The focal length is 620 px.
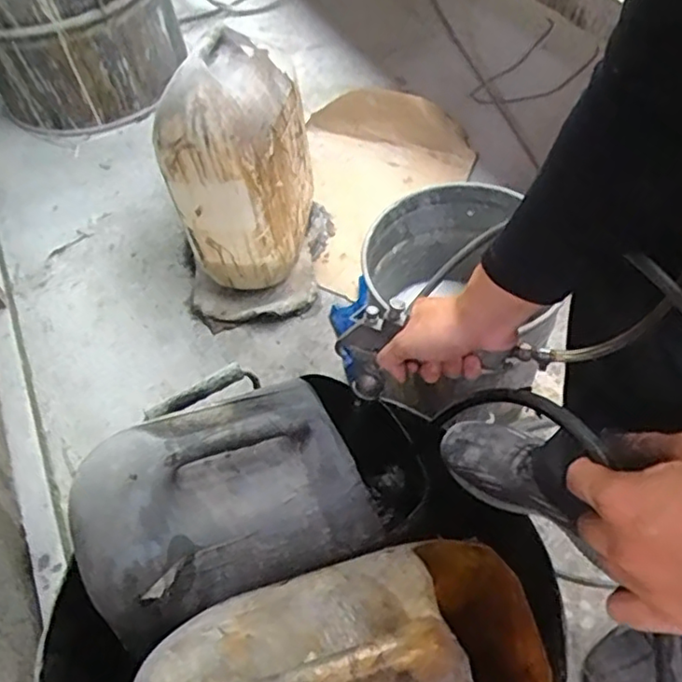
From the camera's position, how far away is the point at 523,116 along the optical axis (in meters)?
1.66

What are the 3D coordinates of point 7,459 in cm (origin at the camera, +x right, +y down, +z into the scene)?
(-59.3, 21.0, 111.0)

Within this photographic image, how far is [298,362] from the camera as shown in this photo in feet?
4.09

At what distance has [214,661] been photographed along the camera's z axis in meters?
0.47

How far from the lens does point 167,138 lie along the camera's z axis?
1.02 m

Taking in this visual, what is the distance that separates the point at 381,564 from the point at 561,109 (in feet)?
4.76

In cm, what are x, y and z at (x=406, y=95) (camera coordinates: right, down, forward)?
(18.3, -68.8, 171.6)

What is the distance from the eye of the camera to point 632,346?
0.53 metres

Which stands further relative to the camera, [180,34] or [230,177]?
[180,34]

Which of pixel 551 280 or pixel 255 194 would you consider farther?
pixel 255 194

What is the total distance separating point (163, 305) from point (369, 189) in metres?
0.59

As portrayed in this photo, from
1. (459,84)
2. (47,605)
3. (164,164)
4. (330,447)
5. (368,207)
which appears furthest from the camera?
(459,84)

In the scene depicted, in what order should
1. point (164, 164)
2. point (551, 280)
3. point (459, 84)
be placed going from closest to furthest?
point (551, 280) → point (164, 164) → point (459, 84)

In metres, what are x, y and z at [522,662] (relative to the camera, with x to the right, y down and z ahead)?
(0.179, 0.316, 0.625)

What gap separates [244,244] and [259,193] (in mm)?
114

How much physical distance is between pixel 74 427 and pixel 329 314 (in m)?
0.55

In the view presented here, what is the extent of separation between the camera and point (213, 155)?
101.2 cm

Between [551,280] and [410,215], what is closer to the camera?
[551,280]

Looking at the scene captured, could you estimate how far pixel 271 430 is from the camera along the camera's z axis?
1.904ft

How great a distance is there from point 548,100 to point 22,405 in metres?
1.47

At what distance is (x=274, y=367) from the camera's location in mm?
1257

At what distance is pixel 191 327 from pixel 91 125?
904mm

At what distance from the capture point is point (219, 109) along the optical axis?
995mm
